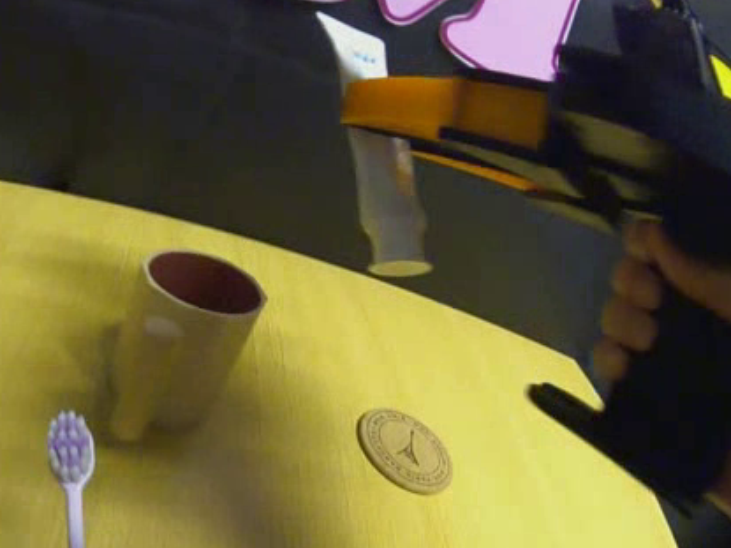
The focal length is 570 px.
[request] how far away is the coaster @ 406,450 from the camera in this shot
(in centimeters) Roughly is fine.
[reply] 44 centimetres
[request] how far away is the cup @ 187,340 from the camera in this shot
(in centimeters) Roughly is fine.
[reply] 30 centimetres
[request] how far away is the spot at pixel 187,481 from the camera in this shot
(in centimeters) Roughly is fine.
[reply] 30 centimetres
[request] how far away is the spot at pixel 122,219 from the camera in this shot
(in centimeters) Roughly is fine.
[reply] 58 centimetres
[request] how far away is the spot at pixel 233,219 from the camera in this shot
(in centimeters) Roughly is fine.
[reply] 62 centimetres
